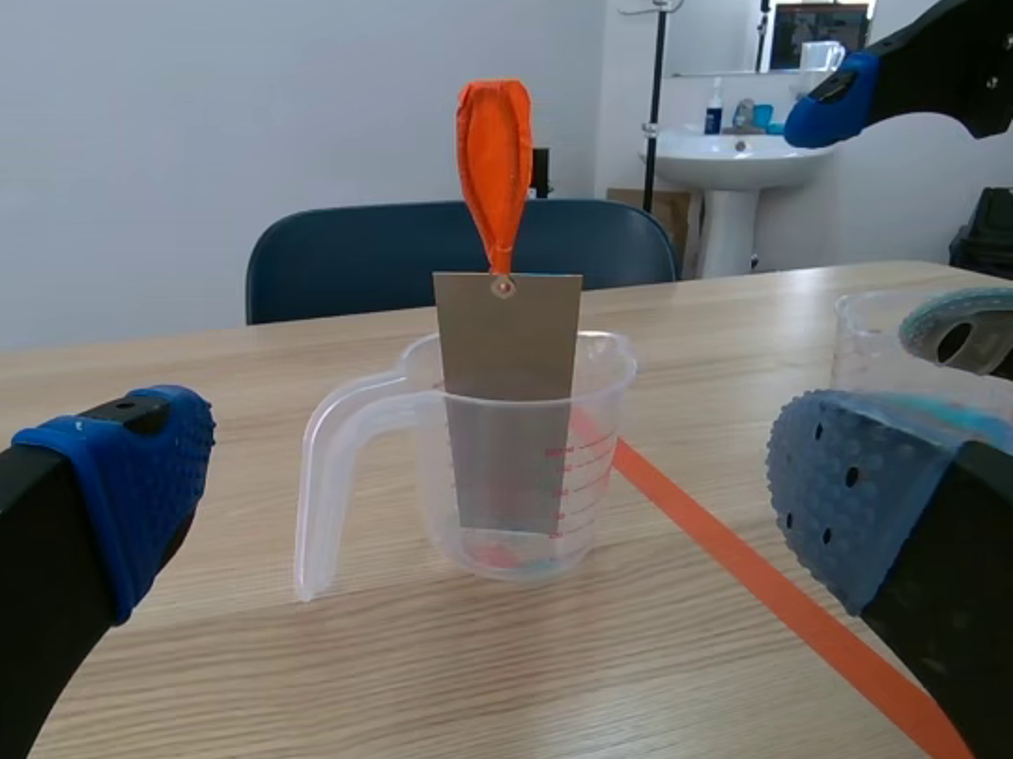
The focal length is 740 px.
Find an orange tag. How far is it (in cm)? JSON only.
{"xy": [496, 105], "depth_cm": 17.2}
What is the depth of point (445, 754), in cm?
22.5
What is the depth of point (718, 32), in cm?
231.7
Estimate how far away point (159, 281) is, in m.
1.238
